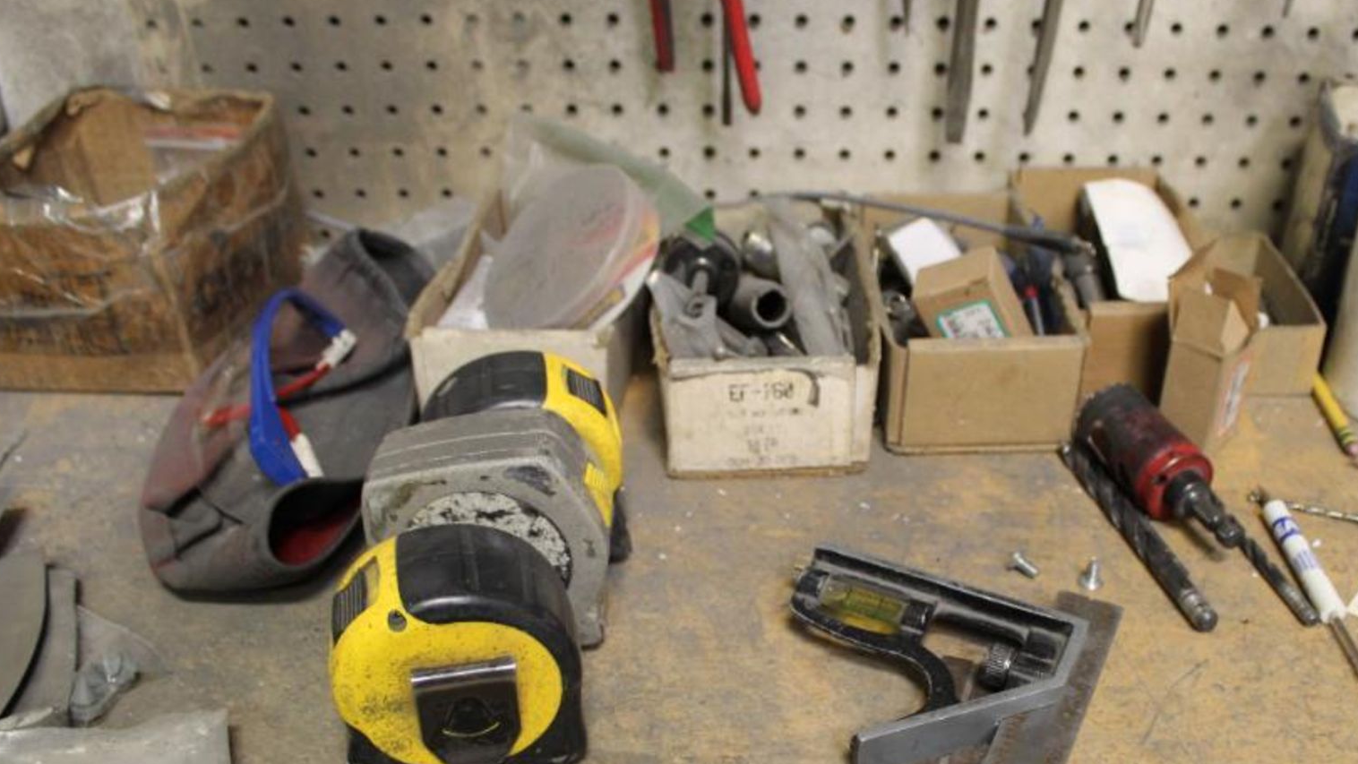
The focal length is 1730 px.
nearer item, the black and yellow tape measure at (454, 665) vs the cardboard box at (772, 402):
the black and yellow tape measure
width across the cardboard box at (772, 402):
8.9cm
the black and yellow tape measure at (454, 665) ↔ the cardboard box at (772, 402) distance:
19.8cm
